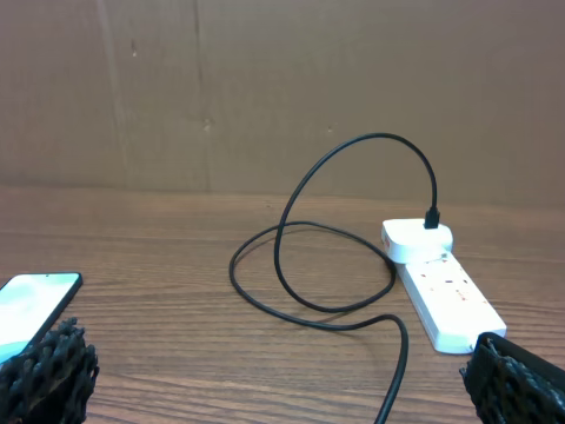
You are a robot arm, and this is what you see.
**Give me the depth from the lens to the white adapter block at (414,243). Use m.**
0.396m

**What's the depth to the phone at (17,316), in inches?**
14.0in

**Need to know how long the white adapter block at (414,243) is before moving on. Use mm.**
71mm

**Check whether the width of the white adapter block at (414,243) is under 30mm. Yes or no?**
no

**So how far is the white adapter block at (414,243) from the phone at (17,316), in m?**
0.393m

